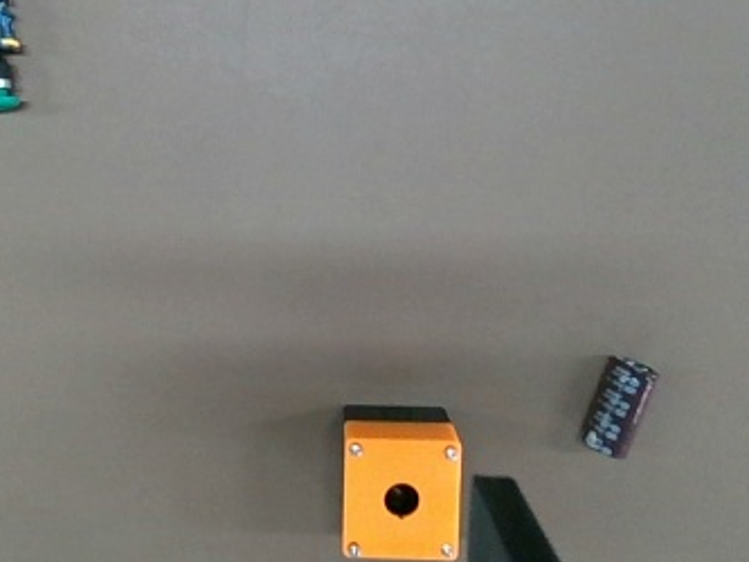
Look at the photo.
Question: Depth reading at the orange box at (401, 448), in mm? Number only.
Answer: 543

Question: You're trying to reach the orange box at (401, 448). Move left or right?
Answer: right

